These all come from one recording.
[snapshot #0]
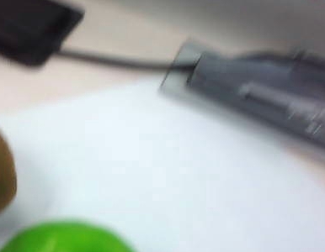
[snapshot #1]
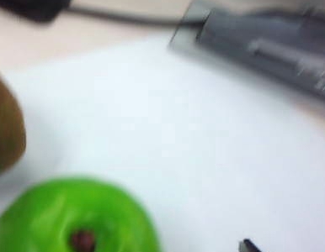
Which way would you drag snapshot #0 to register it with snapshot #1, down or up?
up

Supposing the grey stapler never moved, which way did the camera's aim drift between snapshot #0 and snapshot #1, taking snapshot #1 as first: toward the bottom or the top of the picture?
the top

